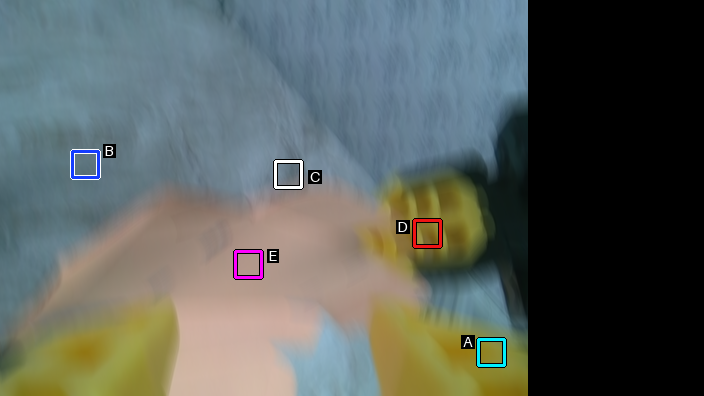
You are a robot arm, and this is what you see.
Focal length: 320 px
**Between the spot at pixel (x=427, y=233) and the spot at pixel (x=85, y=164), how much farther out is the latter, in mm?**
The spot at pixel (x=85, y=164) is farther by 189 millimetres.

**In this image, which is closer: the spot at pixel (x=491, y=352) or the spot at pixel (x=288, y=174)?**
Looks like the spot at pixel (x=491, y=352).

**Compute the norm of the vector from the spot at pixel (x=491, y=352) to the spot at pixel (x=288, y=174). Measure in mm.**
Roughly 468 millimetres.

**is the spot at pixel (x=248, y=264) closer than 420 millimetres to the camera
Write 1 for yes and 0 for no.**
1

